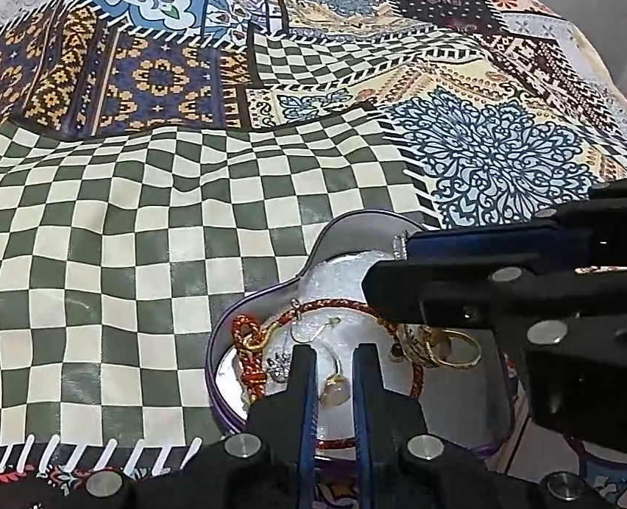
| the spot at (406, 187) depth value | 8.5 inches. |
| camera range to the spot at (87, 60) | 10.3 inches. |
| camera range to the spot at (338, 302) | 6.4 inches. |
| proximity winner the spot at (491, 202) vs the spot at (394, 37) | The spot at (491, 202). |
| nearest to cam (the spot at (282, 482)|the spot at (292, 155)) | The spot at (282, 482). |
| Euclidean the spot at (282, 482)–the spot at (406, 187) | 6.7 inches. |
